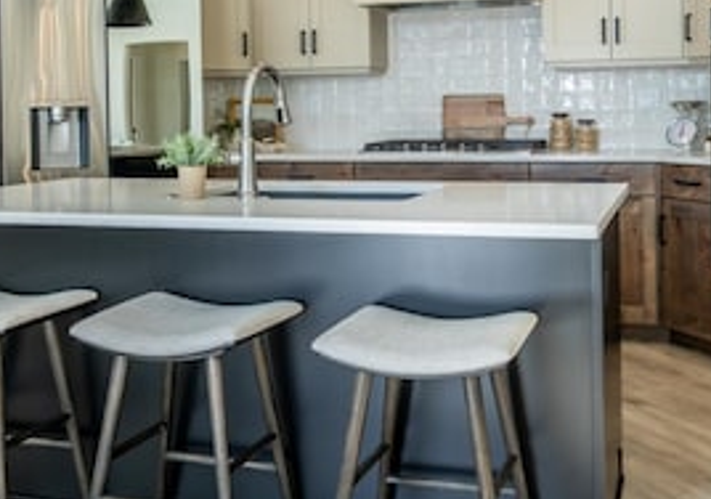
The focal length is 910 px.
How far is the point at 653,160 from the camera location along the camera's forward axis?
4.16 meters

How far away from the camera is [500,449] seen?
7.88 feet

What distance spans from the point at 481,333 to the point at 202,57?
3453 millimetres

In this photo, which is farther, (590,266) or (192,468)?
(192,468)

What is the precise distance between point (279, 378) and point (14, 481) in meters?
0.97

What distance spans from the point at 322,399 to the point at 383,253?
439mm

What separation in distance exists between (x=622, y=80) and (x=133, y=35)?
259 centimetres

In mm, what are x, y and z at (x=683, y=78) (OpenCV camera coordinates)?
(1760, -913, 4637)

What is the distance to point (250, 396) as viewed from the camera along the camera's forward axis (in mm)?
2697

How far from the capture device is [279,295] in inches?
104

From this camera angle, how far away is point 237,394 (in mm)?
2716

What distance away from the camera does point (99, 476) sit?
246 centimetres

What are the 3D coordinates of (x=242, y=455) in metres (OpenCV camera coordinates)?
(-0.27, 0.51, 2.50)

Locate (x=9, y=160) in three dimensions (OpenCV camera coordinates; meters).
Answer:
(-1.64, -0.45, 4.64)

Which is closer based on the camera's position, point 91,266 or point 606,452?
point 606,452

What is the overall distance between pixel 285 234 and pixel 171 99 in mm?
2465

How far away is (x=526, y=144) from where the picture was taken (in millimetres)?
4876

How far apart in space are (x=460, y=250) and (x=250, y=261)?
63 cm

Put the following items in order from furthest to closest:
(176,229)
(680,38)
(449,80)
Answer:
(449,80), (680,38), (176,229)

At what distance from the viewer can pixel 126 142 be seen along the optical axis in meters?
4.79

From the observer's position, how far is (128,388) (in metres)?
2.89

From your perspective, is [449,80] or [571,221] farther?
[449,80]

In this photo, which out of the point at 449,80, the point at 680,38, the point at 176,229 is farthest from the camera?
the point at 449,80
